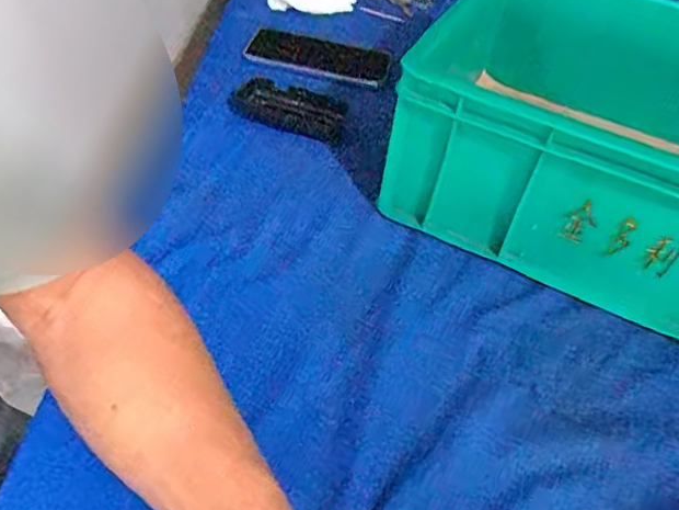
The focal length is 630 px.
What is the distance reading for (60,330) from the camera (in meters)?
0.361

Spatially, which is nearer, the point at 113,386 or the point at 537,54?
the point at 113,386

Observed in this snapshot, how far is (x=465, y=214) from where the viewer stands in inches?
20.78

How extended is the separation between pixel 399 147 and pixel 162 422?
294mm

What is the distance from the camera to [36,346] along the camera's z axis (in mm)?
368

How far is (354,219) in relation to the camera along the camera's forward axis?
572 millimetres

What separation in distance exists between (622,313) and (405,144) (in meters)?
0.219

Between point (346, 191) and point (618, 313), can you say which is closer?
point (618, 313)

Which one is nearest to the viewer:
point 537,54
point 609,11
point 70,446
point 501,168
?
point 70,446

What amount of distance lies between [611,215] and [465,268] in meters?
0.124

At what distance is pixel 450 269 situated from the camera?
53.4 cm

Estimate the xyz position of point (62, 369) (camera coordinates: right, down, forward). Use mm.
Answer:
(-158, 65, 359)

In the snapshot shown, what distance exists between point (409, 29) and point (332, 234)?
0.393 m

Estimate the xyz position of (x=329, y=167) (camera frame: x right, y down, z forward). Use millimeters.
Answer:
(-10, -85, 616)

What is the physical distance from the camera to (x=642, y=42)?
733 mm

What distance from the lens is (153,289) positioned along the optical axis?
0.378 m

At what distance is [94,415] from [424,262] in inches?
11.58

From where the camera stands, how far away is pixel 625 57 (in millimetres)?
781

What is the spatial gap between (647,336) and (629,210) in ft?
0.362

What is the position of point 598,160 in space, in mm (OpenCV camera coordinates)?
(176, -64, 432)

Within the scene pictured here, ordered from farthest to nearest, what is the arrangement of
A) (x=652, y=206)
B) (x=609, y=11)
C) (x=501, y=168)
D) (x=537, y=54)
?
(x=537, y=54) → (x=609, y=11) → (x=501, y=168) → (x=652, y=206)

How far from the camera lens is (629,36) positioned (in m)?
0.738

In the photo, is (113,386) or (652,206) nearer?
(113,386)
